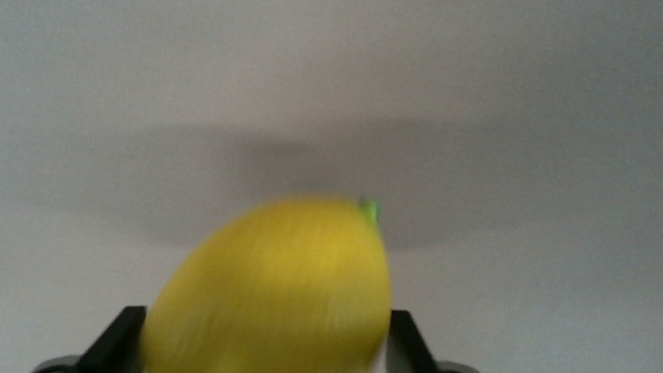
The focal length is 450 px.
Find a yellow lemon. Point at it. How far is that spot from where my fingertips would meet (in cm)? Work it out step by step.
Where the fingertips would meet: pixel (267, 335), depth ≈ 16.4 cm
Yellow lemon: pixel (264, 329), depth ≈ 11.8 cm
Forward = object depth − fingertip depth = 11.8 − 16.4 = -4.6 cm
Right of the fingertips ≈ 0.2 cm
Down from the fingertips ≈ -1.9 cm
Distance = √(forward² + right² + down²) = √((-4.6)² + 0.2² + (-1.9)²) = 5.0 cm
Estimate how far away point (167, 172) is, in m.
0.206
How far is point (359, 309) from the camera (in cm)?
12.8
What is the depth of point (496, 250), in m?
0.211
